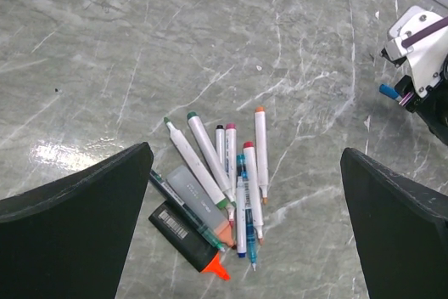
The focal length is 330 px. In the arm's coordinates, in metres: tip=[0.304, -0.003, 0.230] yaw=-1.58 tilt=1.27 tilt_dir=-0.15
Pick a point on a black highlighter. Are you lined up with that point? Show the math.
Black highlighter: at (184, 233)
Spot straight below the gripper: (166, 198)
Error right in the image ≈ 0.019 m
Error up in the image ≈ -0.032 m
Image right, in the arm's axes = (cos(yaw), sin(yaw)) = (cos(-1.58), sin(-1.58)) = (-0.009, -1.000)
Image up, in the arm's axes = (-sin(yaw), cos(yaw)) = (1.000, -0.009)
Move = error right · image right + error up · image up = 0.019 · (-0.009, -1.000) + (-0.032) · (1.000, -0.009) = (-0.032, -0.019) m
Target = tip + move = (0.304, -0.003) + (-0.032, -0.019) = (0.272, -0.022) m
Distance to move = √((-0.032)² + (-0.019)²) = 0.037 m
Lined up (within 0.02 m)? 0.037 ≥ 0.02, so no
